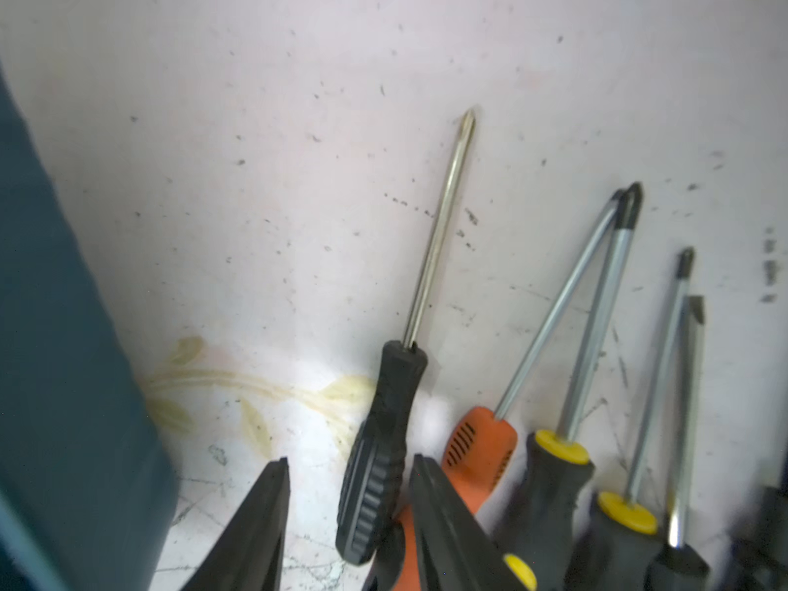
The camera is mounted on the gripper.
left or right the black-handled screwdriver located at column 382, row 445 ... right
